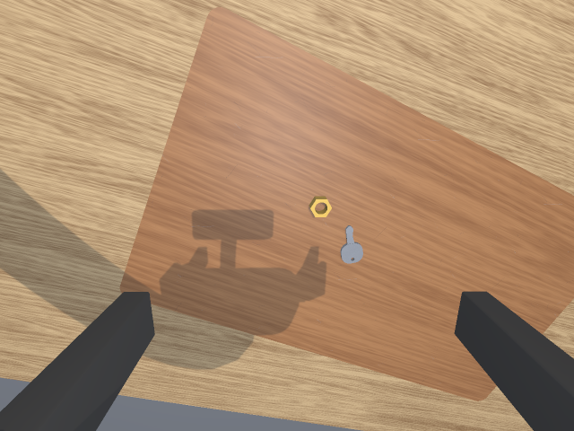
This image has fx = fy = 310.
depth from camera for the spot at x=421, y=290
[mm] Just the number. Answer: 374
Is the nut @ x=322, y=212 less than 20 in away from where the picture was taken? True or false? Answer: True
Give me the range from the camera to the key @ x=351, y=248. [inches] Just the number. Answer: 13.4
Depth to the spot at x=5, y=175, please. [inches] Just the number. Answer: 11.3
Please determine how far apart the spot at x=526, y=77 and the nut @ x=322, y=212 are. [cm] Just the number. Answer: 23.1
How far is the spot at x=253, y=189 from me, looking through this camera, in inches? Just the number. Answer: 12.3
